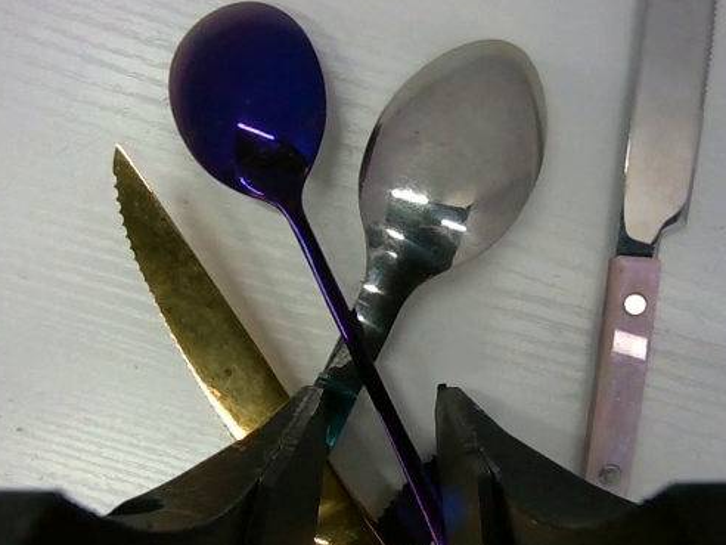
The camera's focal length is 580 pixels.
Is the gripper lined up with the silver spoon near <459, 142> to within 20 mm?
No.
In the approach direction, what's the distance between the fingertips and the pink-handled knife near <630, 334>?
~13 mm.
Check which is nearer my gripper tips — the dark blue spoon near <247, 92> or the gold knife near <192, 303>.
The gold knife.
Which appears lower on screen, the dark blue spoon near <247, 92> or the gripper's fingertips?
The gripper's fingertips.
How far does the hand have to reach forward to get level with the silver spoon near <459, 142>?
~43 mm.
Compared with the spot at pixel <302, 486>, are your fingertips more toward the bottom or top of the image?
Top.
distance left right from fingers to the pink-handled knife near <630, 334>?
65 mm to the right.
